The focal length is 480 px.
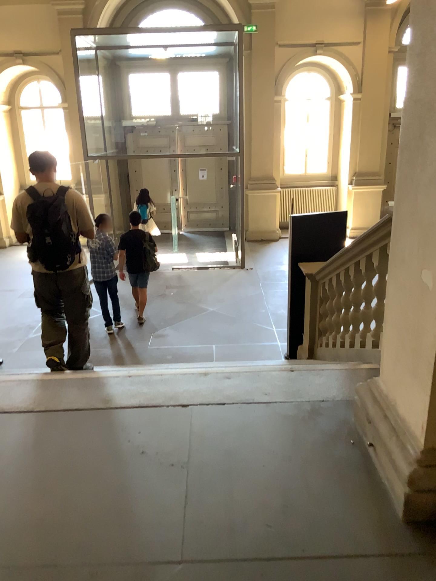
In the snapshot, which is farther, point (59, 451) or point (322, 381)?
point (322, 381)

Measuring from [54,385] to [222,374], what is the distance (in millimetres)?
1039

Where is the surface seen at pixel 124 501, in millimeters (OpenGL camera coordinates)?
(-381, -899, -1995)

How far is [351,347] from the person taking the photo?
3846 mm

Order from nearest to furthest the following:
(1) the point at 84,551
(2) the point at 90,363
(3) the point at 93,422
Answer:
(1) the point at 84,551, (3) the point at 93,422, (2) the point at 90,363

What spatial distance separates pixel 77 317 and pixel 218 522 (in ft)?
7.35

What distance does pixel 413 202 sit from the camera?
6.39 feet

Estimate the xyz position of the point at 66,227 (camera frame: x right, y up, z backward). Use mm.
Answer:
(-1022, 387, -3264)

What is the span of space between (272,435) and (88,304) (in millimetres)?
1983

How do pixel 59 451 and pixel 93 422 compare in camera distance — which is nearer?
pixel 59 451

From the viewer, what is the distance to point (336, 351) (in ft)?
12.3

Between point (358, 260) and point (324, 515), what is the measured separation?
229 cm

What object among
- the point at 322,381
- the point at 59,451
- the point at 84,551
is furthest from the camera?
the point at 322,381

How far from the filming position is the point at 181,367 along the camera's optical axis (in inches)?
125

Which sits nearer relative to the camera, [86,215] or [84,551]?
[84,551]

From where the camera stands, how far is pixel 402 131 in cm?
195

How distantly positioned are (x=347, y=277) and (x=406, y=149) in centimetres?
206

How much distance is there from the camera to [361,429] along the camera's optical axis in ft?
7.63

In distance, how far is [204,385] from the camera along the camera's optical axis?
289 cm

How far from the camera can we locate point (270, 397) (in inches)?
108

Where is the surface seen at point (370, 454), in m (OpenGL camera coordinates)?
(0.70, -0.78, -2.22)

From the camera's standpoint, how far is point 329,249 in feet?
15.6

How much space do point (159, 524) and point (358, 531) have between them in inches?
30.1
